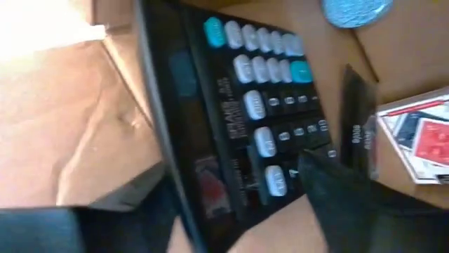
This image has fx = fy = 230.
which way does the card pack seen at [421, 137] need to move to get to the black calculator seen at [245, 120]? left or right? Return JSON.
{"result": "left"}
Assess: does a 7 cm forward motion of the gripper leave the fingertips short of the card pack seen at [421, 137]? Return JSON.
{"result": true}
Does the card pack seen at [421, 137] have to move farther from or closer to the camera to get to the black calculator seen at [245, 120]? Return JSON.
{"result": "closer"}
